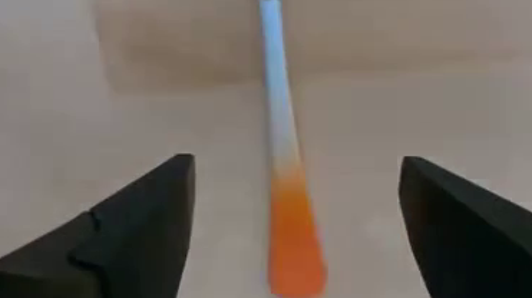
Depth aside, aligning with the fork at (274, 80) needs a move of 0.3 inches left and 0.5 inches up.
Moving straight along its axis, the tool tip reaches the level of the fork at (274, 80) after 1.3 inches.
